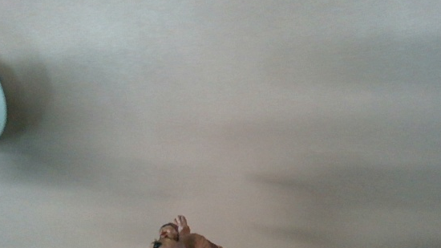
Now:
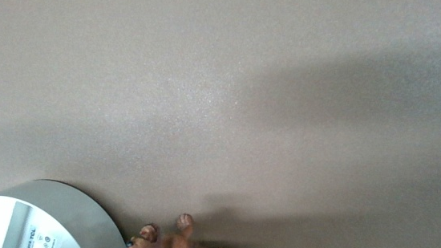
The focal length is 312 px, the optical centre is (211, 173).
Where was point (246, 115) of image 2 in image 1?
out of view
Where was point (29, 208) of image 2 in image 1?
out of view
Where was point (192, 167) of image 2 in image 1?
[40, 27]
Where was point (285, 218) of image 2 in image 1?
[99, 69]
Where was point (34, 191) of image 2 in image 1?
out of view
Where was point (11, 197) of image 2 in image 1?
out of view
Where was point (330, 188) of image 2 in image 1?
[124, 49]
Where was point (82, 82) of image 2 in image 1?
out of view
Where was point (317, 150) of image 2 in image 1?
[115, 21]
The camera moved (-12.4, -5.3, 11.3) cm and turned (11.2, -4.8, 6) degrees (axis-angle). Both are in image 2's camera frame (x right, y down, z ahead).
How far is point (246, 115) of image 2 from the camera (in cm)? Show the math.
Same point in image 1: out of view, so can't triangulate
Depth by eye ≈ 17.2 cm
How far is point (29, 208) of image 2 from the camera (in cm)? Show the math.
Same point in image 1: out of view, so can't triangulate
Depth by eye ≈ 18.2 cm
